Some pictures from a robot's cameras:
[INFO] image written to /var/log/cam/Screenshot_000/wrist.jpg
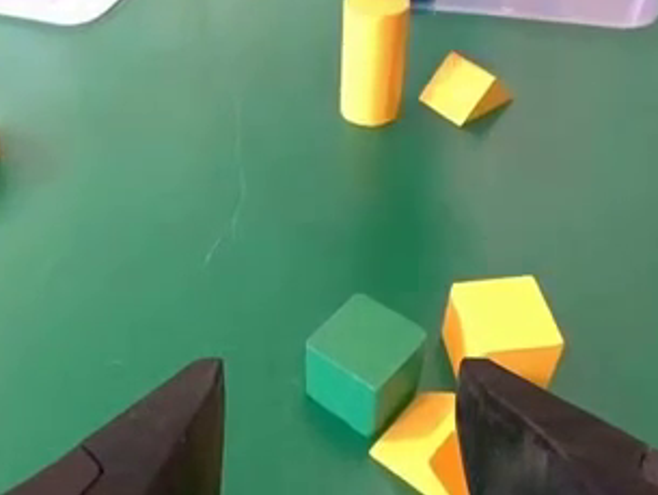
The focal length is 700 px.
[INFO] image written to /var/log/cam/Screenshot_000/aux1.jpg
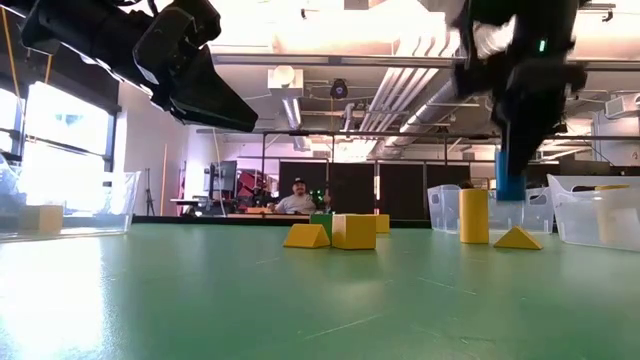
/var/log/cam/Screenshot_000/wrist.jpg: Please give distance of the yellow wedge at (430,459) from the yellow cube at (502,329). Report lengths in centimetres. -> 4.9 cm
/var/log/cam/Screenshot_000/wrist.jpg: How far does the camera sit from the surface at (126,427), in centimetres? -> 7.7 cm
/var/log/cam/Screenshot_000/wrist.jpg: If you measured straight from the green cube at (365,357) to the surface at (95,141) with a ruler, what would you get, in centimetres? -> 20.5 cm
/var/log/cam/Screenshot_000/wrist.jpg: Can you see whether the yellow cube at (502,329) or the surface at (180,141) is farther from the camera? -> the surface at (180,141)
